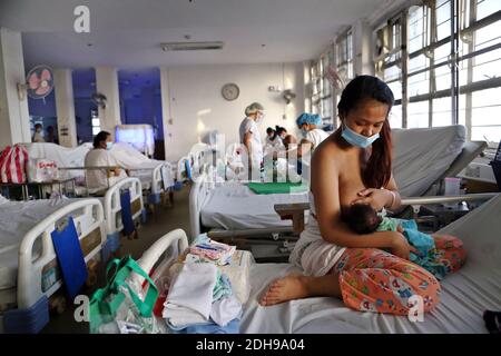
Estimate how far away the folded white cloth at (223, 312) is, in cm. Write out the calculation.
Edges: (211, 319), (239, 302)
Actual size ≈ 10.0 cm
Size in pixels = √((239 - 211)² + (319 - 302)²) = 33 px
Focal length ≈ 350 px
Distance = focal length × actual size / size in pixels = 350 × 10.0 / 33 = 106.1 cm
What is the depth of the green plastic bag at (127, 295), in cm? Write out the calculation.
Edges: (127, 256), (127, 332)
Actual size ≈ 18.4 cm
Size in pixels = 332 - 256 = 76 px
Distance = focal length × actual size / size in pixels = 350 × 18.4 / 76 = 84.7 cm
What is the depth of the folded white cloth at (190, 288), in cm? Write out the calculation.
Edges: (192, 262), (192, 322)
Actual size ≈ 18.2 cm
Size in pixels = 322 - 262 = 60 px
Distance = focal length × actual size / size in pixels = 350 × 18.2 / 60 = 106.2 cm
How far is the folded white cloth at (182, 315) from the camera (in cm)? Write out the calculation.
Edges: (162, 310), (207, 322)
Actual size ≈ 13.2 cm
Size in pixels = √((207 - 162)² + (322 - 310)²) = 47 px
Distance = focal length × actual size / size in pixels = 350 × 13.2 / 47 = 98.3 cm
